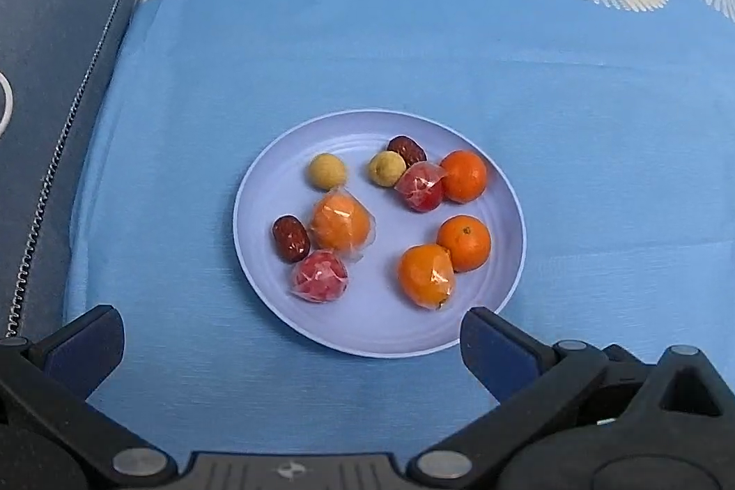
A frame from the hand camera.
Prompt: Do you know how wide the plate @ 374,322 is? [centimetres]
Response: The physical width of the plate @ 374,322 comes out to 20.2 centimetres.

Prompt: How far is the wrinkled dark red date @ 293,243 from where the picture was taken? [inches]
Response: Seen from the camera, the wrinkled dark red date @ 293,243 lies at a depth of 13.5 inches.

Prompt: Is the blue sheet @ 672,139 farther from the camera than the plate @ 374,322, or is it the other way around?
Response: Of the two, the blue sheet @ 672,139 and the plate @ 374,322, the farther is the blue sheet.

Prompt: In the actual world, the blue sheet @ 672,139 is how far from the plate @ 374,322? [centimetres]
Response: Measured in 3D, the distance from the blue sheet @ 672,139 to the plate @ 374,322 is 36.2 centimetres.

